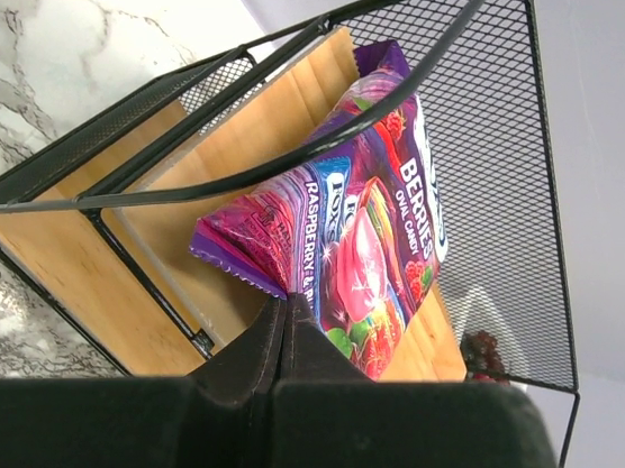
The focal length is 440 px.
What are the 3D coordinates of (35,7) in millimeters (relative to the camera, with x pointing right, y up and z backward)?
(-165, 135, -262)

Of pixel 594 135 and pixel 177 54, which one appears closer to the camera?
pixel 177 54

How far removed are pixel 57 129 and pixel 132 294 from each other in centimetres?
11.5

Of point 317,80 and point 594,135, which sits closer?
point 317,80

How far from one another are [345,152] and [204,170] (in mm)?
52

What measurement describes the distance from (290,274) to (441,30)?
5.38 inches

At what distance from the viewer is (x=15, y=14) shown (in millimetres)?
254

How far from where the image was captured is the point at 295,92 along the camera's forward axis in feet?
0.634

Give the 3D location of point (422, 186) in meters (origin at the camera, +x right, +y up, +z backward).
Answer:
(0.051, 0.022, -0.205)

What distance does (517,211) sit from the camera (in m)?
0.242

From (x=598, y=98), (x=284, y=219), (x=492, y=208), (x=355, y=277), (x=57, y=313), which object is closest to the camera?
(x=284, y=219)

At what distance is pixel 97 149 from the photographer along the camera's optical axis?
0.198 m

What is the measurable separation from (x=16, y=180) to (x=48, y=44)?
0.102m

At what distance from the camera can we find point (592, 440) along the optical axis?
2.374ft

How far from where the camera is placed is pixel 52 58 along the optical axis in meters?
0.269

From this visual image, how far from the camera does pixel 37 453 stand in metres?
0.030

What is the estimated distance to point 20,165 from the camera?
24.9 cm

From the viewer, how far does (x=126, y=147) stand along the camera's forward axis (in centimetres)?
29.4

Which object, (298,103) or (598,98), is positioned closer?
(298,103)

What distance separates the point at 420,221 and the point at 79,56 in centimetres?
23.9

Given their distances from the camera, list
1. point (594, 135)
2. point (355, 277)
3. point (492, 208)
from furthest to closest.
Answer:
point (594, 135) → point (492, 208) → point (355, 277)

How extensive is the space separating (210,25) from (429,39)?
219mm

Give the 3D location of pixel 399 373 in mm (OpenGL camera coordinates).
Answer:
(54, -87, -273)
